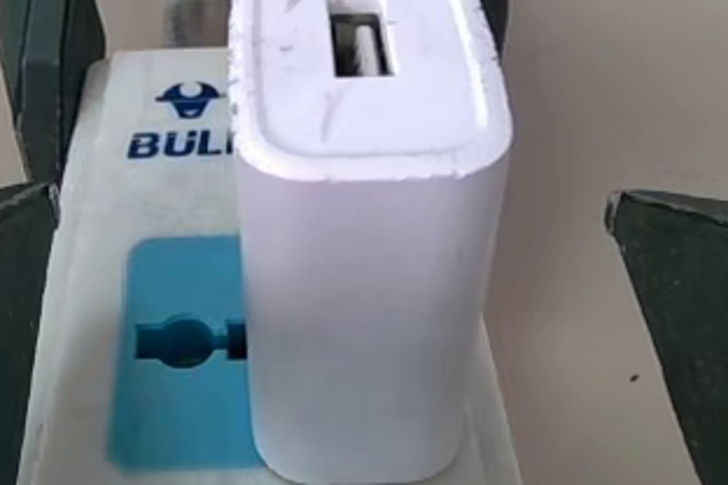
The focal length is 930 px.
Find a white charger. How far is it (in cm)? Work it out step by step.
Position in the image: (367, 199)
Edges: (239, 207), (500, 207)
Size in the image = 500 - 239 = 261 px
Actual size ~ 2.6 cm
Distance from the camera = focal length * actual size / size in the image = 930 * 2.6 / 261 = 9.3 cm
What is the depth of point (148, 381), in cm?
10.9
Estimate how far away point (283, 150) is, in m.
0.087
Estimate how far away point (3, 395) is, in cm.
8.3
